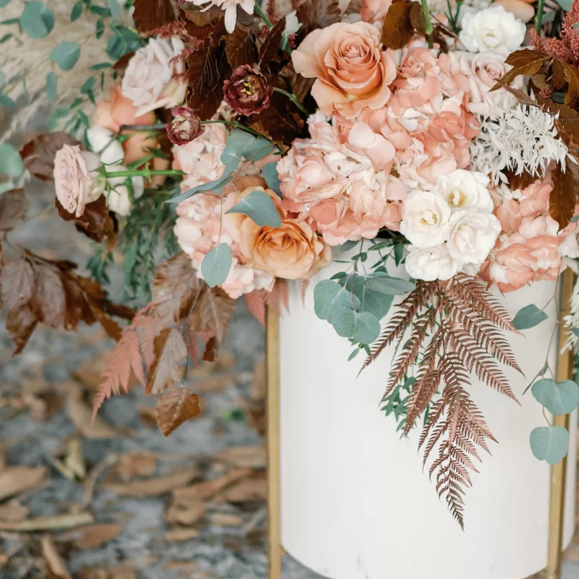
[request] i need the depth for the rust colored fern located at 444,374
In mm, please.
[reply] 1947 mm.
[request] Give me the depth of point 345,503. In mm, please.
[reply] 2142 mm.
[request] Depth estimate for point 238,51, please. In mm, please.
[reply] 1955 mm.
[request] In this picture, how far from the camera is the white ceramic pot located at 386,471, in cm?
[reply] 211.0 cm.
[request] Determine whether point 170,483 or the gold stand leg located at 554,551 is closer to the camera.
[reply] The gold stand leg located at 554,551.
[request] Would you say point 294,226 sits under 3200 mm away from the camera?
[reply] Yes.
